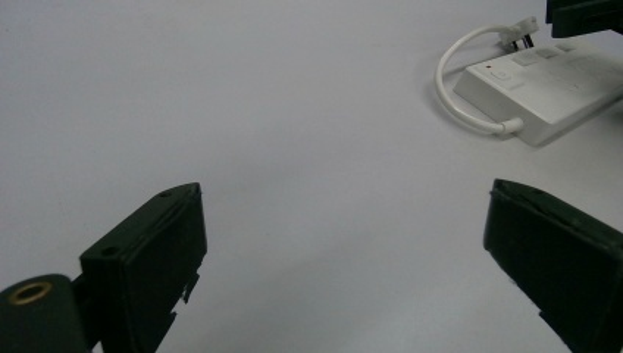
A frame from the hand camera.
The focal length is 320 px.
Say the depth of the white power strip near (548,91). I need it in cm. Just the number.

27.3

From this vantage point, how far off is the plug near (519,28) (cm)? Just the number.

35.2

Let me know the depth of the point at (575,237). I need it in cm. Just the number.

6.3

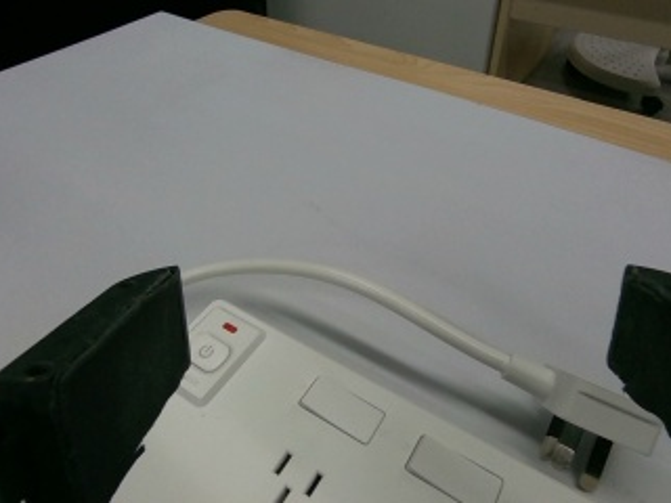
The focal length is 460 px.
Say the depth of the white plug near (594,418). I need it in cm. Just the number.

14.8

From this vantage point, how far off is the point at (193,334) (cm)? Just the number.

19.0

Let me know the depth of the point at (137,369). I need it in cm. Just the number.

7.6

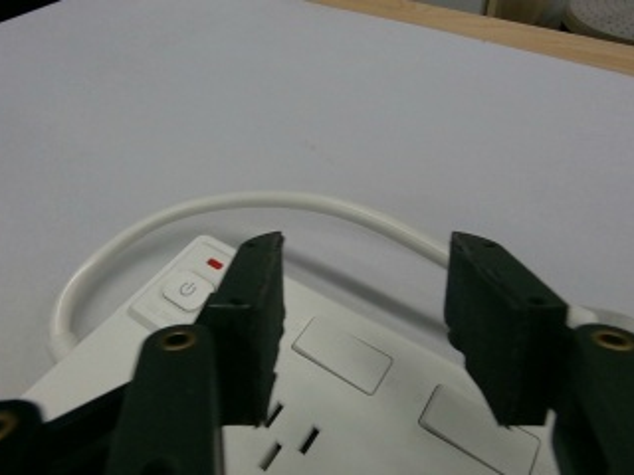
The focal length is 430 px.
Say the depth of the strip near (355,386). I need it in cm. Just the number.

12.5

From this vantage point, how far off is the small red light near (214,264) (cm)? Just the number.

15.9

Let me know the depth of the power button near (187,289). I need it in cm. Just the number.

15.2

